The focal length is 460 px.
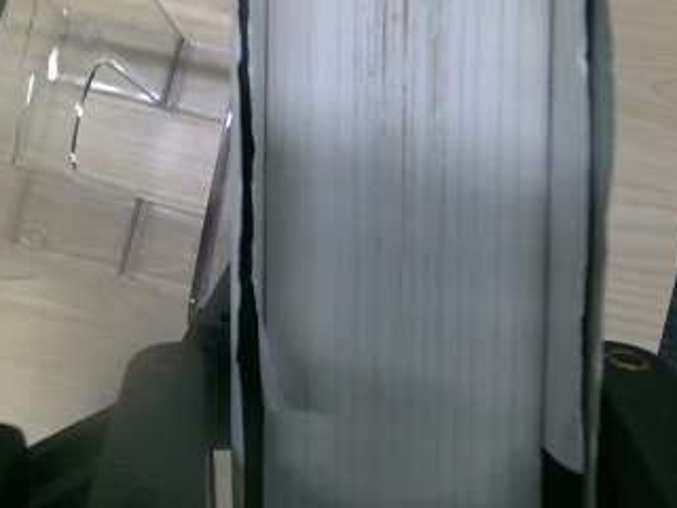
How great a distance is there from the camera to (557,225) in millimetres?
63

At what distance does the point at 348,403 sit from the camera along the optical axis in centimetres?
6.7

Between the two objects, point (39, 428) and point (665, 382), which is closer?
point (665, 382)

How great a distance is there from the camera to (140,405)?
6.3 centimetres

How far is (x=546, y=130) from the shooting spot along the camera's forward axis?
0.063m

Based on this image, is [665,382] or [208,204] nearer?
[665,382]

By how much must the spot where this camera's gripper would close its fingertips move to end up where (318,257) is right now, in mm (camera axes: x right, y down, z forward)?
(-8, -6, -47)

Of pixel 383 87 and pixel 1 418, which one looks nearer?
pixel 383 87

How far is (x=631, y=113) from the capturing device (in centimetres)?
26.0

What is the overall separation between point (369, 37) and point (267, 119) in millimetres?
18

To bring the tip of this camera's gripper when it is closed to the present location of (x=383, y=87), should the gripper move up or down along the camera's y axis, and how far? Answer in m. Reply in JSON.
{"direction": "up", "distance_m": 0.030}

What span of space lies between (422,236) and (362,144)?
0.015 m

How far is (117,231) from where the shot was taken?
266 millimetres

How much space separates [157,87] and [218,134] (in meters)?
0.046

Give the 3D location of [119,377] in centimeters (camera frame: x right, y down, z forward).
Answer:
(-12.9, 7.3, 26.7)

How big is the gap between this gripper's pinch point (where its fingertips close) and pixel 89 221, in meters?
0.218

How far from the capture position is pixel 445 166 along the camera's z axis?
6.4 centimetres

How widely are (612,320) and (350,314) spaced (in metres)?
0.249

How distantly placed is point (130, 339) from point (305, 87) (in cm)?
24.6

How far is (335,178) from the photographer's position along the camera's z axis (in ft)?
0.214

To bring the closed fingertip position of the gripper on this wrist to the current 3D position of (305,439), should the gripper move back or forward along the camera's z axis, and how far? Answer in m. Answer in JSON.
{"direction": "back", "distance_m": 0.045}

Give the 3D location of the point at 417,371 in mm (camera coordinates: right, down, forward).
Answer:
(11, 17, 66)

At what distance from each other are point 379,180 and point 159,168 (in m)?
0.232

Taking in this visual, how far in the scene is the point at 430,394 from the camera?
66 millimetres

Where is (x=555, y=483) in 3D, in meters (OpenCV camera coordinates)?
(0.030, 0.032, 0.065)
